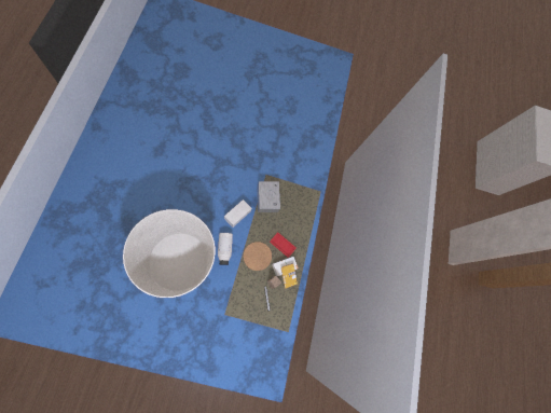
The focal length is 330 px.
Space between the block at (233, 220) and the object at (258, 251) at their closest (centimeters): 8 cm
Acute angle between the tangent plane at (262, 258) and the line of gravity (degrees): 90 deg
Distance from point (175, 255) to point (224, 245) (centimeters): 16 cm
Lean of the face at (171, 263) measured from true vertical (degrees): 90 deg
